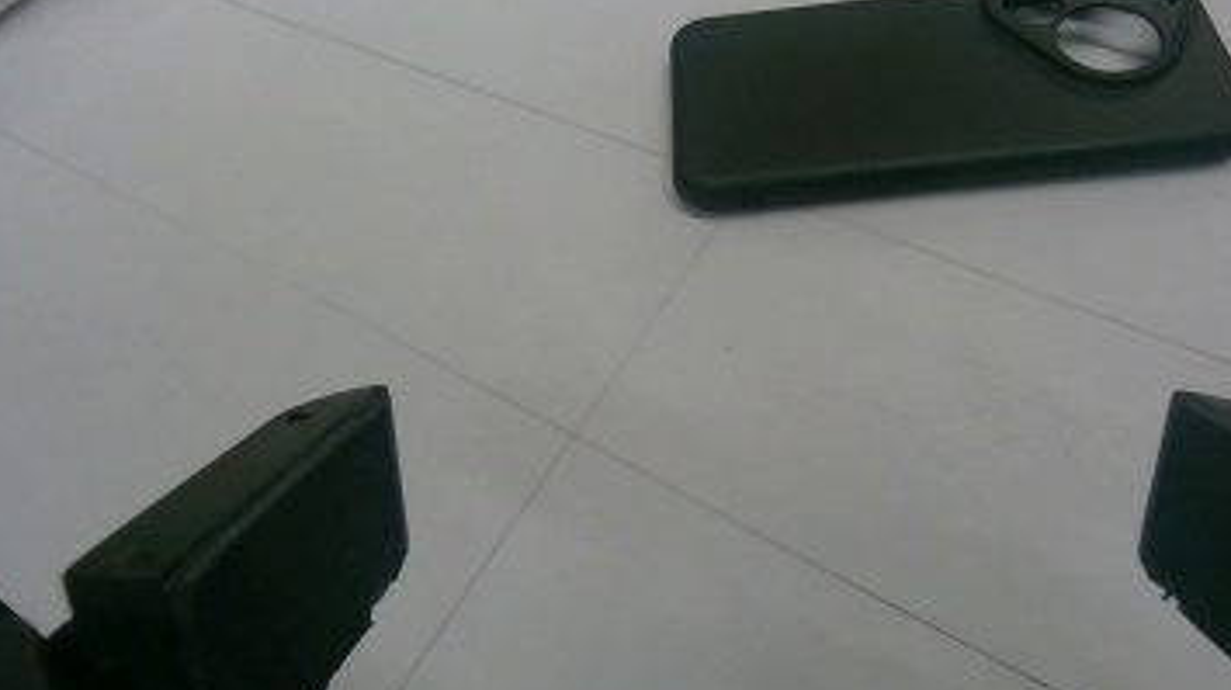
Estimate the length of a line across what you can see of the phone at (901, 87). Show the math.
True size ≈ 16.4 cm
Opposite edges: (673, 112), (1228, 53)
Apparent size = √((1228 - 673)² + (112 - 53)²) = 558 px
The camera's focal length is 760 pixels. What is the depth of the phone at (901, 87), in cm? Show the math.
Depth = focal length × true size / apparent size = 760 × 16.4 / 558 = 22.3 cm
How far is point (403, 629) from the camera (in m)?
0.180
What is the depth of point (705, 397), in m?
0.199
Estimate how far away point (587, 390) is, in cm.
20.4
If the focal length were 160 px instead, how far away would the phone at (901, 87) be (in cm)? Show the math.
Depth = focal length × true size / apparent size = 160 × 16.4 / 558 = 4.7 cm
